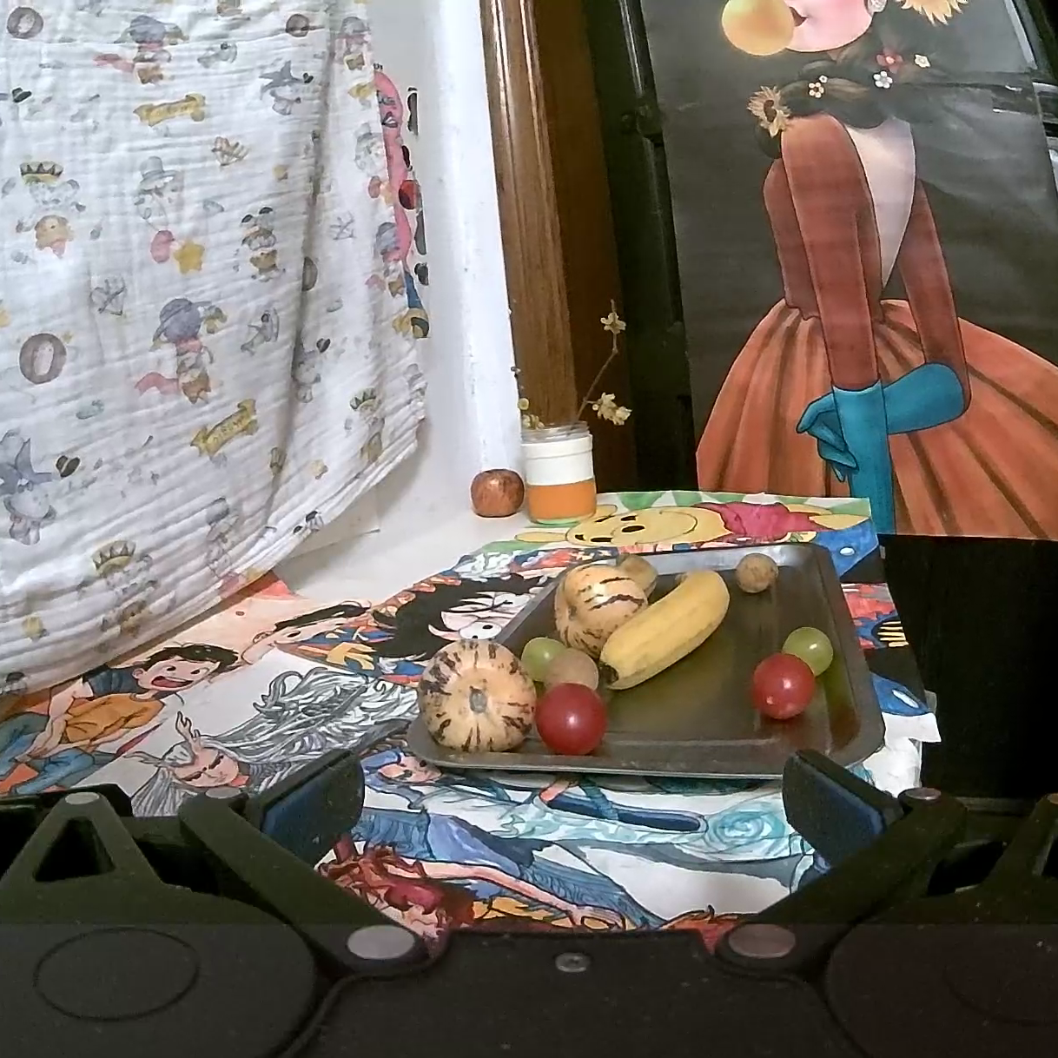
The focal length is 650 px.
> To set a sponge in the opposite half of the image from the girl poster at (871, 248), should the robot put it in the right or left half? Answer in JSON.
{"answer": "left"}
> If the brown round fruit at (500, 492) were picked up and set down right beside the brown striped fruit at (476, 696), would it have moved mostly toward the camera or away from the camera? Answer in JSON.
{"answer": "toward the camera"}
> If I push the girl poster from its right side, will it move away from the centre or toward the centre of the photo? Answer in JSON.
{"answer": "toward the centre"}
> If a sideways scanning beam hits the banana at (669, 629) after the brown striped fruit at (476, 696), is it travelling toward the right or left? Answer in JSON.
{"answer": "right"}
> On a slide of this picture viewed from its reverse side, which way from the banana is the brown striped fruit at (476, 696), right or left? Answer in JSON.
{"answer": "right"}
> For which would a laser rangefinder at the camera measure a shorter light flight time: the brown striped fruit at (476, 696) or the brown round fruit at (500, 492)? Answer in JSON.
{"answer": "the brown striped fruit"}
